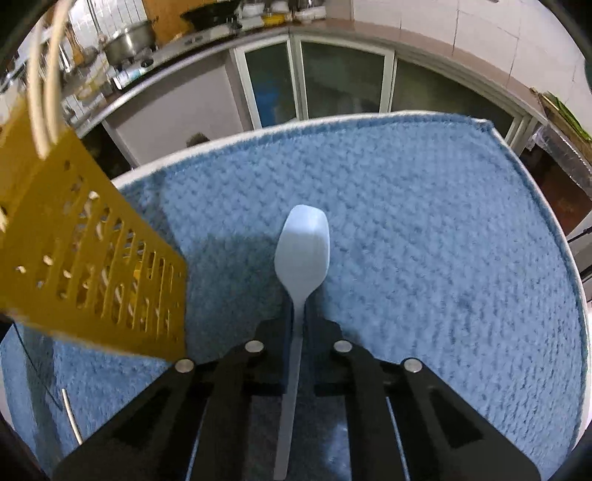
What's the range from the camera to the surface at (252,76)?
80.9 centimeters.
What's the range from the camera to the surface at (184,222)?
17.1 centimeters.
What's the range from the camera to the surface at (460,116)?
20.4 centimeters.
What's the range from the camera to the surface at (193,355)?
12.0 centimeters.
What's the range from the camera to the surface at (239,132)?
106.6 centimeters.
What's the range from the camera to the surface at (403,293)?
12.7 centimeters.
